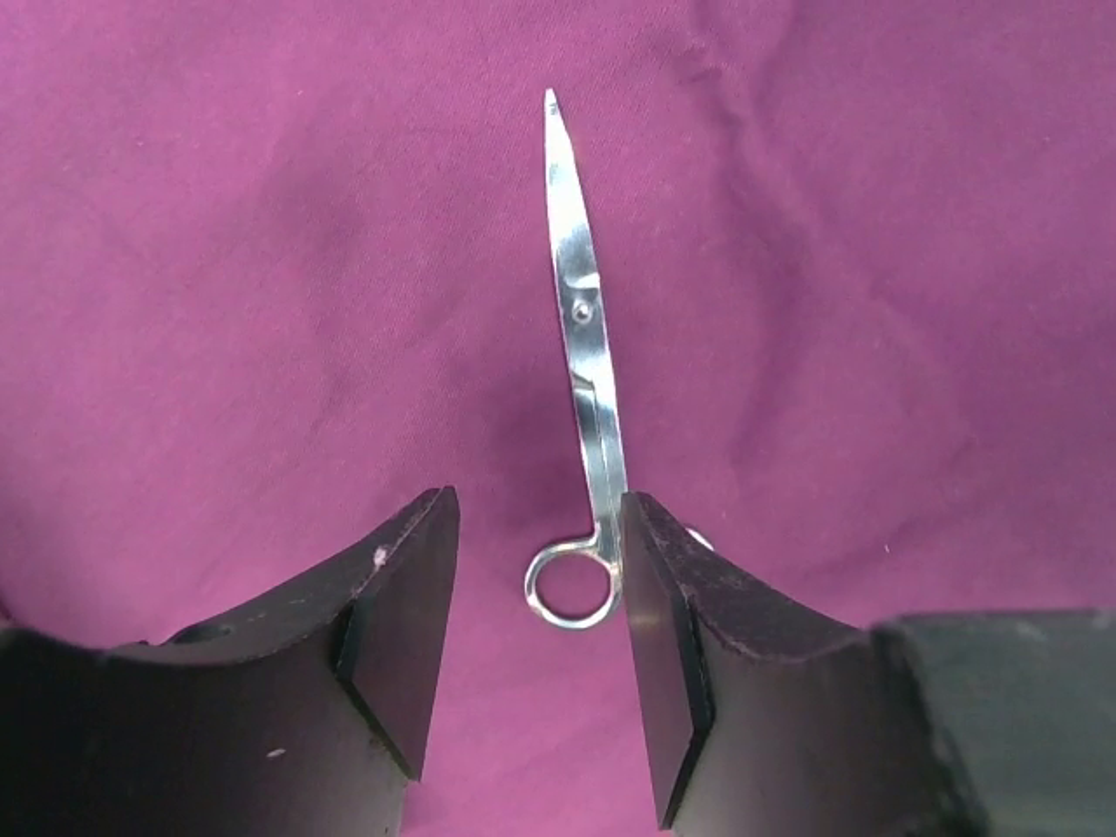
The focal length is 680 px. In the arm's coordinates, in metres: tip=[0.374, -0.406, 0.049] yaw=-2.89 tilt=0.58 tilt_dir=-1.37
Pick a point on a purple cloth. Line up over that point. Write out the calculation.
Purple cloth: pixel (281, 321)
Going straight down, the gripper lands at: (536, 459)
Offset right in the image ≈ -0.060 m
Offset up in the image ≈ 0.037 m
Image right, in the arm's axes = (cos(yaw), sin(yaw)) = (cos(-2.89), sin(-2.89)) = (-0.969, -0.249)
Image up, in the arm's axes = (-sin(yaw), cos(yaw)) = (0.249, -0.969)
Move = offset right × image right + offset up × image up = -0.060 × (-0.969, -0.249) + 0.037 × (0.249, -0.969) = (0.067, -0.021) m
Goal = tip + move = (0.374, -0.406) + (0.067, -0.021) = (0.441, -0.427) m
Length of the move = √(0.067² + (-0.021)²) = 0.070 m
Lined up before the move (within 0.02 m)? 0.070 ≥ 0.02, so no
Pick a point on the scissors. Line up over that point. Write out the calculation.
Scissors: pixel (571, 243)
Going straight down, the gripper lands at: (536, 459)
Offset right in the image ≈ 0.009 m
Offset up in the image ≈ 0.055 m
Image right, in the arm's axes = (cos(yaw), sin(yaw)) = (cos(-2.89), sin(-2.89)) = (-0.969, -0.249)
Image up, in the arm's axes = (-sin(yaw), cos(yaw)) = (0.249, -0.969)
Move = offset right × image right + offset up × image up = 0.009 × (-0.969, -0.249) + 0.055 × (0.249, -0.969) = (0.005, -0.056) m
Goal = tip + move = (0.374, -0.406) + (0.005, -0.056) = (0.379, -0.462) m
Length of the move = √(0.005² + (-0.056)²) = 0.056 m
Lined up before the move (within 0.02 m)? 0.056 ≥ 0.02, so no
